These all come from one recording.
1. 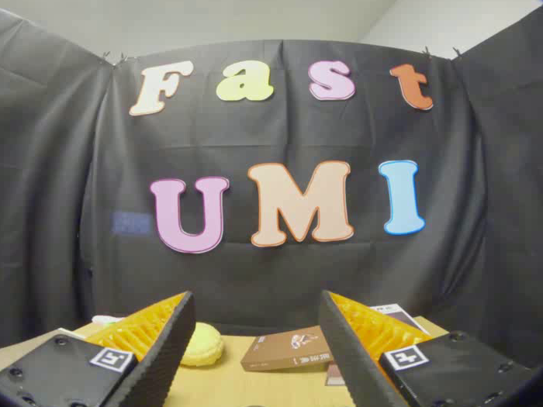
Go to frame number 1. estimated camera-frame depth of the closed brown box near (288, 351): 516 mm
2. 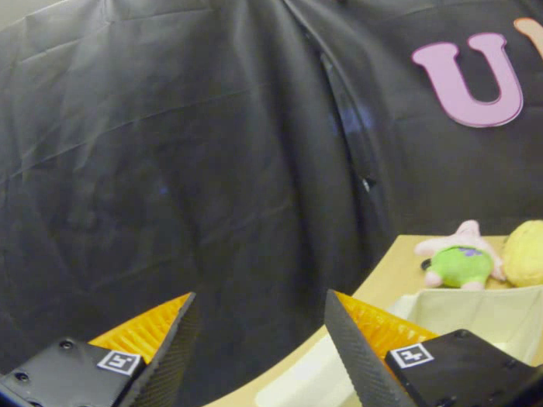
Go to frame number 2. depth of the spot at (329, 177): 775 mm
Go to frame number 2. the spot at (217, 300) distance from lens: 594 mm
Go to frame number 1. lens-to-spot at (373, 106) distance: 932 mm
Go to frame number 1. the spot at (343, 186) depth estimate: 898 mm
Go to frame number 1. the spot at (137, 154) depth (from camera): 967 mm
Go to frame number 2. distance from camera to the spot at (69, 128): 401 mm
